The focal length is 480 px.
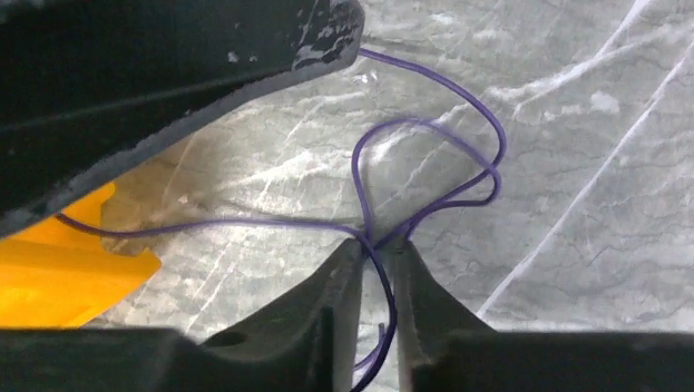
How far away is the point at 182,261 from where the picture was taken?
0.16 meters

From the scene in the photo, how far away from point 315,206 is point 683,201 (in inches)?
4.43

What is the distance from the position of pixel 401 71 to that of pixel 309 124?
0.03 metres

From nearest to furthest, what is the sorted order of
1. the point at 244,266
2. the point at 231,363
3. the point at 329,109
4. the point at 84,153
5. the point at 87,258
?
1. the point at 231,363
2. the point at 84,153
3. the point at 87,258
4. the point at 329,109
5. the point at 244,266

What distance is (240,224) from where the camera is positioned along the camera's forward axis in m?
0.15

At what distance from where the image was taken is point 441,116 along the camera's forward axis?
13.7 cm

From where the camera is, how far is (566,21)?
125 millimetres

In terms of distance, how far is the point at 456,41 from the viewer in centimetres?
13.0

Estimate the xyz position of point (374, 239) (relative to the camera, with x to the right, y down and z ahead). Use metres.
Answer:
(0.009, 0.014, 0.152)

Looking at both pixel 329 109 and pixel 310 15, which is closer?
pixel 310 15

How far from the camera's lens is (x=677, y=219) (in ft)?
0.46

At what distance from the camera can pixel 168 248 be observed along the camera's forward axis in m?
0.16

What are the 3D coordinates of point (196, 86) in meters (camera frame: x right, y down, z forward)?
(-0.023, -0.017, 0.076)

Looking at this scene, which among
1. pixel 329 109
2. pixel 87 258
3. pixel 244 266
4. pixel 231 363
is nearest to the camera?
pixel 231 363

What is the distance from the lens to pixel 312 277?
110 millimetres

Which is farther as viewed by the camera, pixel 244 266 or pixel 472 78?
pixel 244 266

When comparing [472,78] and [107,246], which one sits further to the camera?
[107,246]

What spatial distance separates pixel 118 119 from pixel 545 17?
0.357ft

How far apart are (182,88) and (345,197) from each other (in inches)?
3.14

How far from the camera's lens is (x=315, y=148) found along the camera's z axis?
5.69 inches

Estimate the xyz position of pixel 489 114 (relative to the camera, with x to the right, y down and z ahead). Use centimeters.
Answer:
(4.1, -2.4, 13.5)

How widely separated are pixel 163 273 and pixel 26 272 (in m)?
0.06

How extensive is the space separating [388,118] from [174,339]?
11.1cm
